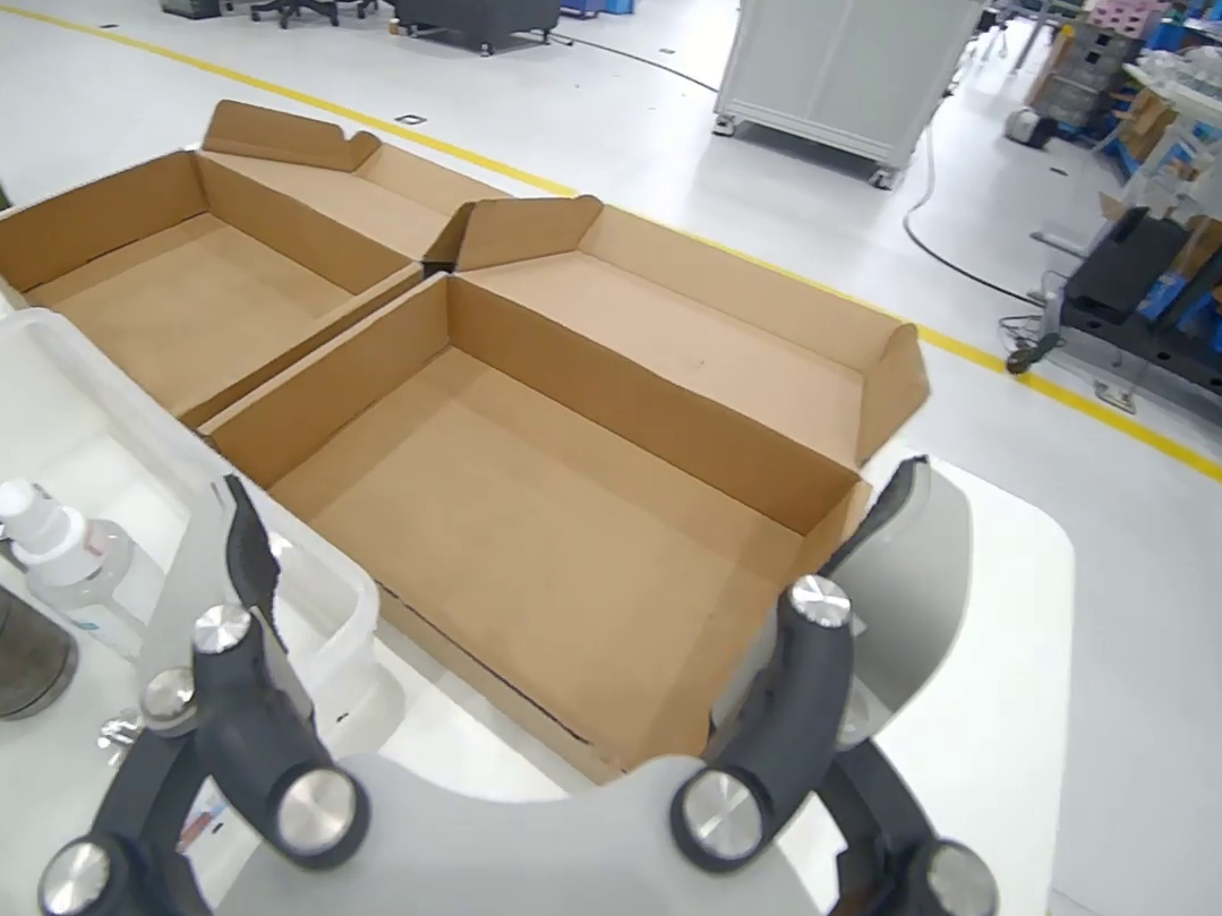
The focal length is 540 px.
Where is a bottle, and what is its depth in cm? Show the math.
Pixel: (87, 568)
Endpoints: (45, 602), (101, 519)
Size in pixels = sqrt((101 - 45)^2 + (602 - 519)^2) = 100 px
True size: about 3.9 cm
Distance from the camera = focal length * true size / size in pixels = 540 * 3.9 / 100 = 21.1 cm
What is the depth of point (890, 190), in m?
2.339
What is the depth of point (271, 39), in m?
3.104
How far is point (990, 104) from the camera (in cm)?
364.7
